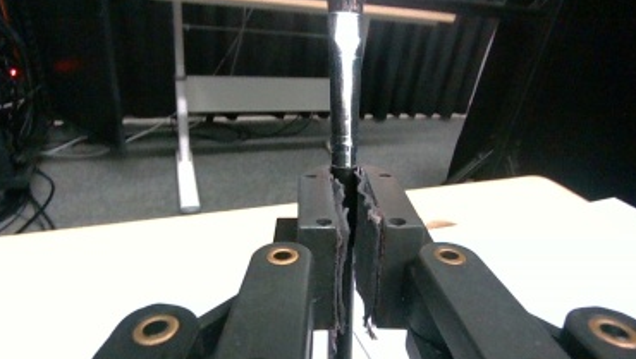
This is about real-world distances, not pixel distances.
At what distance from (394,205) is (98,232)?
32.5cm

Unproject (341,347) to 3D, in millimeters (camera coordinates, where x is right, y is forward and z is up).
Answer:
(6, 94, -43)

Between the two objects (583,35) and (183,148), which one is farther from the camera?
(183,148)

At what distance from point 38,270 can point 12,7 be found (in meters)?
1.617

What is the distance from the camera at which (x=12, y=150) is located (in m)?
1.279

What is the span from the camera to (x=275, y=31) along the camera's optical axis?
68.01 inches

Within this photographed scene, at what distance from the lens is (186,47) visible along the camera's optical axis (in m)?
1.682

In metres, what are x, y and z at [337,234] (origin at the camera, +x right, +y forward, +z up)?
(0.004, 0.078, -0.012)

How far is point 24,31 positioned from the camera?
4.701ft

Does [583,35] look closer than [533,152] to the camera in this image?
Yes

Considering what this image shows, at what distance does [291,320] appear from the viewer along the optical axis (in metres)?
0.056

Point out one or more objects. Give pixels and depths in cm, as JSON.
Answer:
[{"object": "slim brush", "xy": [346, 74], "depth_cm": 9.9}]

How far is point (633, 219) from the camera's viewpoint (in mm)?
437

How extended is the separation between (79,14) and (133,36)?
36.6cm

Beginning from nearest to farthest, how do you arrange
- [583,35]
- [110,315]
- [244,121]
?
1. [110,315]
2. [583,35]
3. [244,121]

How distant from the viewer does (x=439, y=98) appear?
8.297 feet

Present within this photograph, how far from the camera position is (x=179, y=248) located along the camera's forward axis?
0.320 metres

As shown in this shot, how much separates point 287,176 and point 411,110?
1.207 m
